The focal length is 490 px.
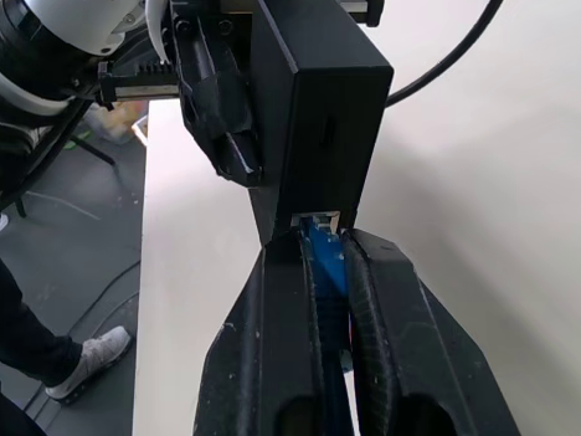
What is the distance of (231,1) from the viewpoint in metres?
0.157

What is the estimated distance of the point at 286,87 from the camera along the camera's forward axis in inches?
3.57

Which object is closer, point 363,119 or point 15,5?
point 363,119

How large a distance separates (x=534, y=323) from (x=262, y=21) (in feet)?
0.547

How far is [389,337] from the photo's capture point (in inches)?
2.52

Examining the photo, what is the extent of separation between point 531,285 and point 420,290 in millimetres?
166

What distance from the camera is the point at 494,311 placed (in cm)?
21.2

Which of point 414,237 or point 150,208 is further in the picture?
point 150,208

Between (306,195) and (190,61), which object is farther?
(190,61)

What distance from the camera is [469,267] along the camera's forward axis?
0.233 m

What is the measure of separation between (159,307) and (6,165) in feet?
0.389

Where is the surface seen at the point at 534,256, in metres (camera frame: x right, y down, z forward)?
(0.110, 0.017, 0.224)

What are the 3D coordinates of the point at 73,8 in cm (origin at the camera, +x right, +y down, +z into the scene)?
(-10.1, -9.7, 21.9)

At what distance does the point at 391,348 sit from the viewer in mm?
63

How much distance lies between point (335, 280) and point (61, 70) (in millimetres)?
222

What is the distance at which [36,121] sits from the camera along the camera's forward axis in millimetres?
266

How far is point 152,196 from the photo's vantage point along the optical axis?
39.8cm

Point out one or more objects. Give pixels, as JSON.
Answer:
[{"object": "blue Ethernet cable", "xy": [325, 267]}]
